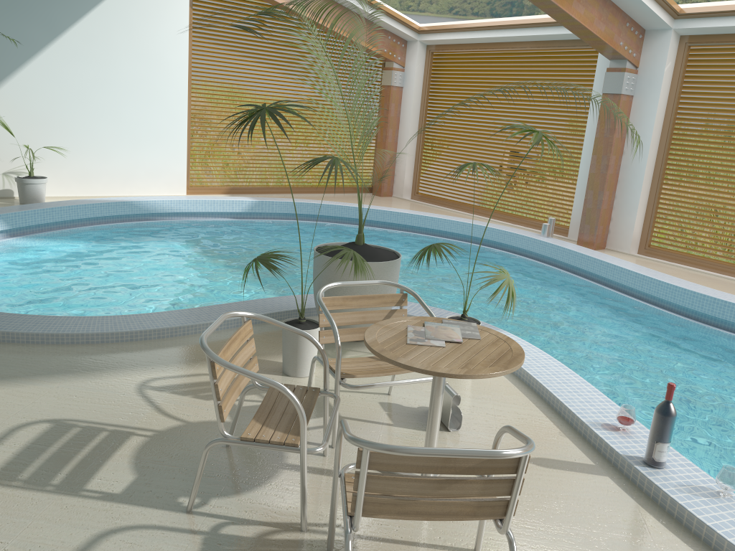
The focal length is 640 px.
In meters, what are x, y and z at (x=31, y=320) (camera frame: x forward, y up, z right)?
(4.38, -0.31, -2.31)

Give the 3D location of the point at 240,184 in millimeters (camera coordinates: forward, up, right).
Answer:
(18436, 2651, -3669)

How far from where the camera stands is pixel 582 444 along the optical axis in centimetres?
350

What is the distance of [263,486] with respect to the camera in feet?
9.40

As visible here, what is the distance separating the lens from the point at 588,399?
3901mm

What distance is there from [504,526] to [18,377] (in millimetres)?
2966

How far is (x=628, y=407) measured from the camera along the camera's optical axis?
3548 millimetres

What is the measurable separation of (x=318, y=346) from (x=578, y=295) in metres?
5.41

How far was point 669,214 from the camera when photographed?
9.09 m

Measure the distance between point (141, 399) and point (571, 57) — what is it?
354 inches

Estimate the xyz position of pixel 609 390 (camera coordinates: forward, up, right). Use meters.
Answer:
(4.92, -0.89, 1.87)

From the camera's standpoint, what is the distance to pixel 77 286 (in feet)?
20.7

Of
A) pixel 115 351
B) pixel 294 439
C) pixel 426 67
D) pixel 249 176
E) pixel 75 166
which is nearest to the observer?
pixel 294 439

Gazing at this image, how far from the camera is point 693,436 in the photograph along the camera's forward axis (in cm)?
429

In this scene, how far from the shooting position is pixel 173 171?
1061 centimetres

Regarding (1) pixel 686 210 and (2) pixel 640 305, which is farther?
(1) pixel 686 210

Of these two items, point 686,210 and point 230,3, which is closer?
point 230,3

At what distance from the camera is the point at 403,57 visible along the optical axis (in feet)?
40.9

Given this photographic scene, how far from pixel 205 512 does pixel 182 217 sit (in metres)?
8.12

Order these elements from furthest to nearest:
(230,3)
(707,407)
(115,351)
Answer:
1. (230,3)
2. (707,407)
3. (115,351)

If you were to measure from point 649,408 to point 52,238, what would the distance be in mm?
7197

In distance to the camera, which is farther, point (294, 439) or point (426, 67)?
point (426, 67)

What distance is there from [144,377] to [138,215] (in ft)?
21.2
